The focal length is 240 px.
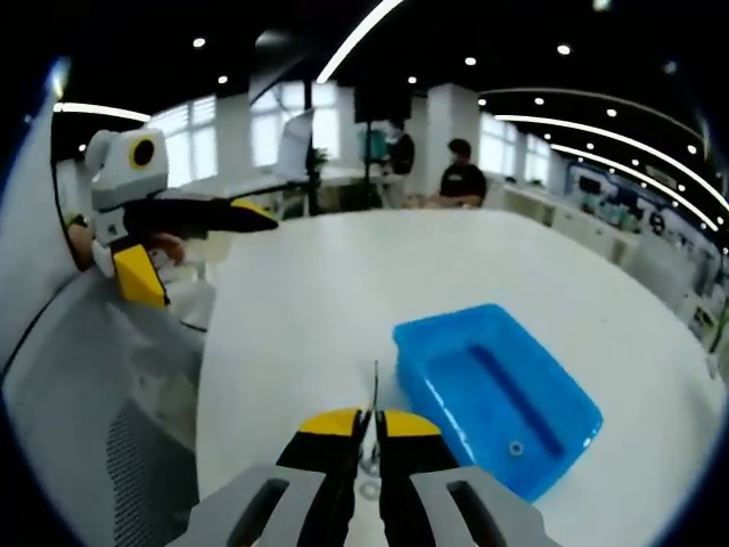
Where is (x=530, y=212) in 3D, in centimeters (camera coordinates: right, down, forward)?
(230.1, -110.9, 272.8)

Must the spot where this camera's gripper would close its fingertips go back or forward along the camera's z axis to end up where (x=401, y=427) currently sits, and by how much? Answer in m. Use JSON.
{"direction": "back", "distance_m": 0.042}

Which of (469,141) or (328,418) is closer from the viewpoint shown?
(328,418)

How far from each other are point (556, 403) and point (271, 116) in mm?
4251

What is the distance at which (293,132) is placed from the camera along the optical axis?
716 millimetres

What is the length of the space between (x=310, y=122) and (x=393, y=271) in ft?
1.885

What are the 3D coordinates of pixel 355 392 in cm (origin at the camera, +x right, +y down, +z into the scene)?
(-1.1, 9.1, 20.1)

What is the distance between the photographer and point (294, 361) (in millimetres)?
229

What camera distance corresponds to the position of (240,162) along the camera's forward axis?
3042mm

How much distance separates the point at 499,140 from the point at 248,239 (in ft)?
18.212

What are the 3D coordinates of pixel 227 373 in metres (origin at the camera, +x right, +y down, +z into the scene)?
(-0.143, 0.084, 0.206)

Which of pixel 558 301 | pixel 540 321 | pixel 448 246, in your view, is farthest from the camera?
pixel 448 246

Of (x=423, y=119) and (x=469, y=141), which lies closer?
(x=469, y=141)

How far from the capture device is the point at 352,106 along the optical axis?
3.189 metres

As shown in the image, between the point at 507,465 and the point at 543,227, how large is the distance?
1.041 metres

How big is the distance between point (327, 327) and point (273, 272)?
0.580 feet

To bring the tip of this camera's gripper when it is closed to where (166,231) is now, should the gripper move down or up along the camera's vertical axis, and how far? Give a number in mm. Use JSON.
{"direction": "up", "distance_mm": 117}

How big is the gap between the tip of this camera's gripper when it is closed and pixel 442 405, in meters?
0.046

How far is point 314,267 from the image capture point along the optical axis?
0.409 m

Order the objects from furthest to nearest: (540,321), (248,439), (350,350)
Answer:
(540,321) → (350,350) → (248,439)

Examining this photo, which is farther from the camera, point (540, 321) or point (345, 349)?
point (540, 321)

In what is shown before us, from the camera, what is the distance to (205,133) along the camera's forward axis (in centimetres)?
255.5

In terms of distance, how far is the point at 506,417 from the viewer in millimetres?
167

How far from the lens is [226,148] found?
2830mm

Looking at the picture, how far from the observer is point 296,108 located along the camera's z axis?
292.6 cm

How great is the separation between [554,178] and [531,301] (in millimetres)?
6667

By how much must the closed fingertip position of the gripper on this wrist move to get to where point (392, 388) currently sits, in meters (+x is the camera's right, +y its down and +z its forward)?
(0.018, 0.027, 0.081)
